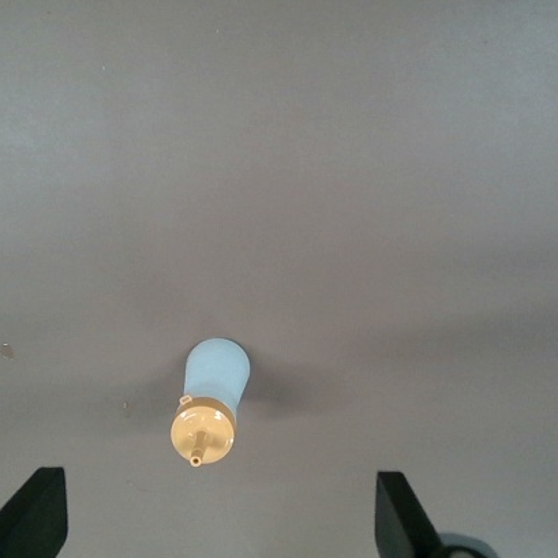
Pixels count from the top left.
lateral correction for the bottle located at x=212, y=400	Left.
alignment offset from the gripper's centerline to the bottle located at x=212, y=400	1.1 inches left and 2.7 inches down.
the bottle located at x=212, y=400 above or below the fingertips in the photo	Above.
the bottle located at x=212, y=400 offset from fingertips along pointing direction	11.1 inches.
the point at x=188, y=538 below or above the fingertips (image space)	Below.
